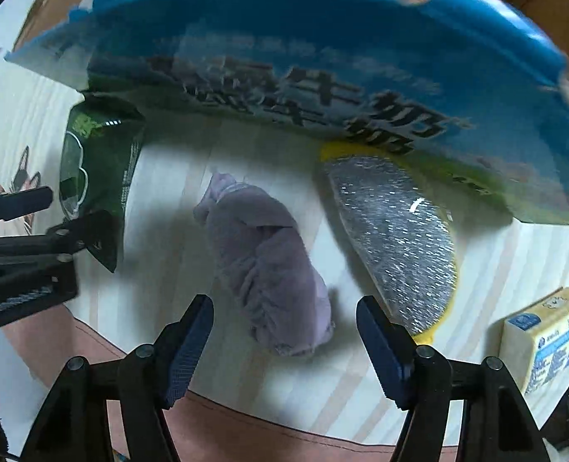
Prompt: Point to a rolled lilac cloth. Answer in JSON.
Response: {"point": [265, 262]}

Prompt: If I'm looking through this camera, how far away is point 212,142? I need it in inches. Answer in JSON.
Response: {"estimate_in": 5.8}

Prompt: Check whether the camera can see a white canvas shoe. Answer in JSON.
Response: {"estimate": false}

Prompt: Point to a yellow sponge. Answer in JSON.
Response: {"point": [395, 241]}

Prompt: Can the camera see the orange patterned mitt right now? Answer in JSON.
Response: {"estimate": false}

